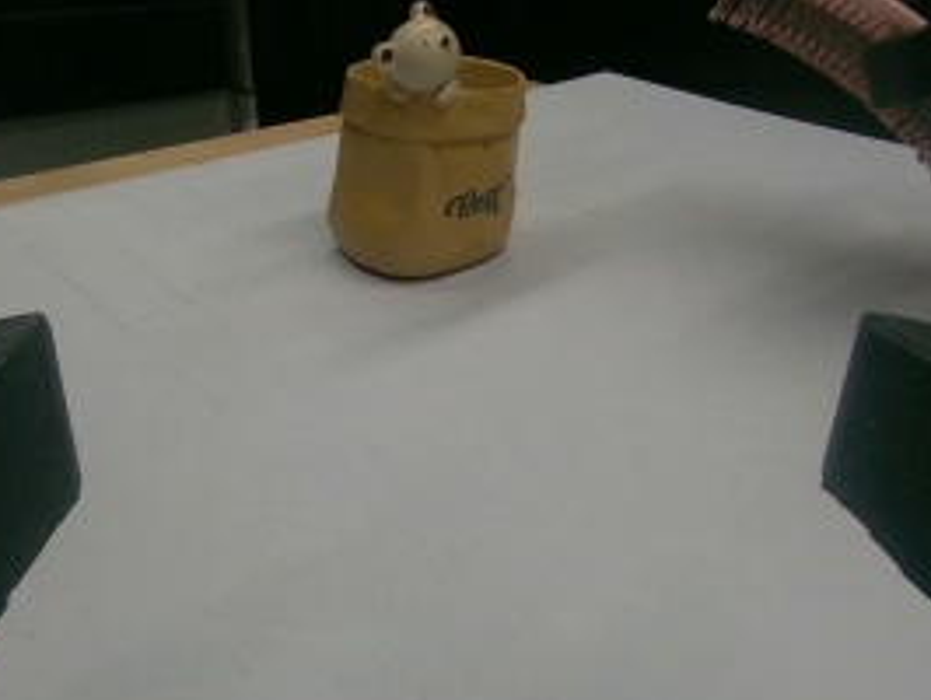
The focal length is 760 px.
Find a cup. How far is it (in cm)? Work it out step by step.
Pixel: (425, 169)
Endpoints: (414, 277), (443, 23)
Apparent size = √((443 - 414)² + (277 - 23)²) = 256 px
Physical size ≈ 9.8 cm
Distance from the camera = focal length · physical size / apparent size = 760 · 9.8 / 256 = 29.1 cm
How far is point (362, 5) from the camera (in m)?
2.12
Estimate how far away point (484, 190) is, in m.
0.32
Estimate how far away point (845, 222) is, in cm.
40.9
